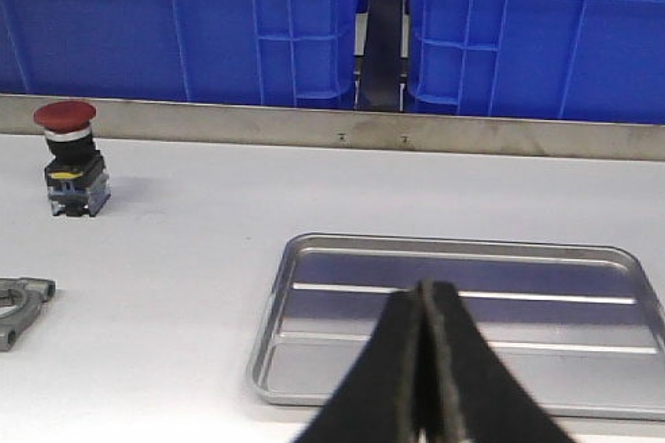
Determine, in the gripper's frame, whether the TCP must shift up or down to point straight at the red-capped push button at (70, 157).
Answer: For pointing at the red-capped push button at (70, 157), the required vertical shift in the tool frame is down.
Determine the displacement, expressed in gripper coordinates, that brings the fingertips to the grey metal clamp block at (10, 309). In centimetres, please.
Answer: Move the gripper 22.9 centimetres to the left, 14.2 centimetres down and 22.7 centimetres forward.
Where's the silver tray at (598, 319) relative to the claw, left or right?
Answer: Right, as far as I can tell.
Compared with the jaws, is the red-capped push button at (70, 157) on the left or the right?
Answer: Left, I think.
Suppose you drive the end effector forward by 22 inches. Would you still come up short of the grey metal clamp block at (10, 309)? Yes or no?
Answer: No
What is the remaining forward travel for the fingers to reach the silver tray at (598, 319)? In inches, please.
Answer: About 9.0 inches along the axis.
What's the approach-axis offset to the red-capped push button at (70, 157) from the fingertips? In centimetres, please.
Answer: 31.9 centimetres from the fingertips.
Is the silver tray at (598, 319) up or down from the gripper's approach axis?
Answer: For pointing at the silver tray at (598, 319), the required vertical shift in gripper coordinates is down.
